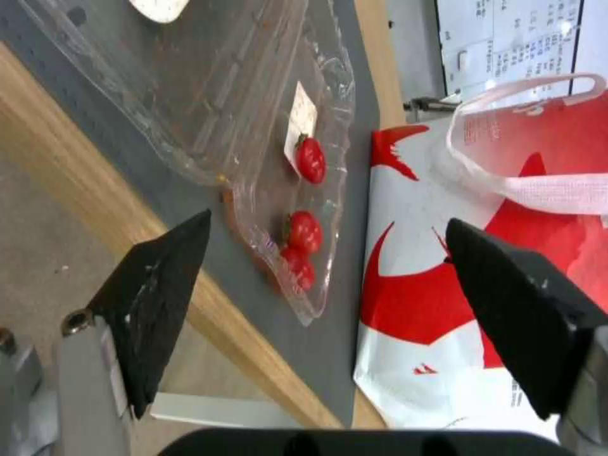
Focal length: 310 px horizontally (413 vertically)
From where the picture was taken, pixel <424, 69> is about 3.433 m away.
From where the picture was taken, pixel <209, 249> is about 0.158 m away.
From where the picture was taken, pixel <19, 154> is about 0.104 m away.
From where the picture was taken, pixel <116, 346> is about 0.075 m away.
